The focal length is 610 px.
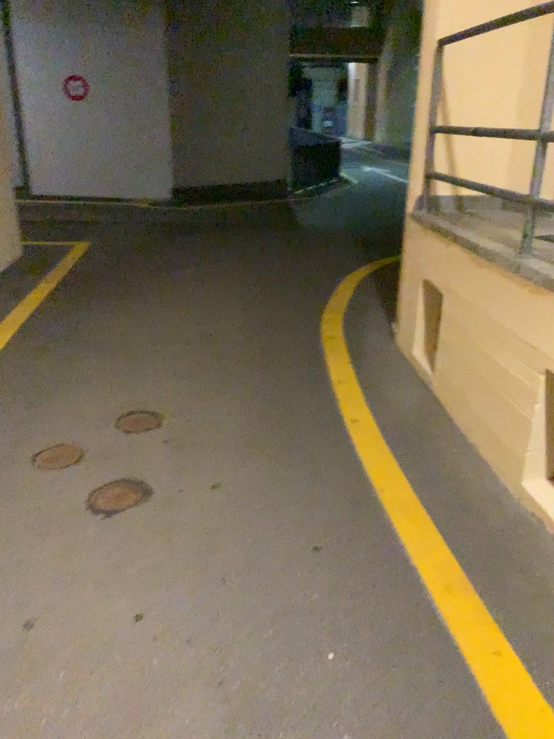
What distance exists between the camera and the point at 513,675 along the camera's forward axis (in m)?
1.71

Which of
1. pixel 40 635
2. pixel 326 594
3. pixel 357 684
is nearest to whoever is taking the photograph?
pixel 357 684

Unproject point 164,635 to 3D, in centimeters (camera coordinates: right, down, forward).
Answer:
(-33, 82, 184)

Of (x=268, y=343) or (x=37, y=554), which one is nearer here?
(x=37, y=554)

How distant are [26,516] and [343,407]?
166cm

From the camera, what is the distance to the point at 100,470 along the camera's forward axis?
2689mm

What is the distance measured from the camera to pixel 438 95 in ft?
11.6

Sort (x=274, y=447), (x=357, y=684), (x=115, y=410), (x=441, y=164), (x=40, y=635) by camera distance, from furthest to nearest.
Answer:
(x=441, y=164) > (x=115, y=410) > (x=274, y=447) > (x=40, y=635) > (x=357, y=684)

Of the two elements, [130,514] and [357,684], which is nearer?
[357,684]

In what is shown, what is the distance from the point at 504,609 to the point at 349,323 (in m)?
2.84

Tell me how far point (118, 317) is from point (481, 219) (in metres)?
2.71

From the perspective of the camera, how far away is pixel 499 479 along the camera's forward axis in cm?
260

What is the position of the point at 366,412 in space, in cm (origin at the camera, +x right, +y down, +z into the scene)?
(48, 27, 324)

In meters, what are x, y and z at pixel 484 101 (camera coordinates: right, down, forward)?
(1.25, -1.55, 3.66)

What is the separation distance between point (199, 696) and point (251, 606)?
13.8 inches

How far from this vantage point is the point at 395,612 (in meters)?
1.93

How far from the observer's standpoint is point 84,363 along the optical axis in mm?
3834

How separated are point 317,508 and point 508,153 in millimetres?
2305

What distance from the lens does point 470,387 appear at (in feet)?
9.78

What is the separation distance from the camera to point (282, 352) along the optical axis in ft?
13.2

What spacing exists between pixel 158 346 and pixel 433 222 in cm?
192

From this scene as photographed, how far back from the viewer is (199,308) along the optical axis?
15.9ft

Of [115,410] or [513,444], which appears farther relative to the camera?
[115,410]
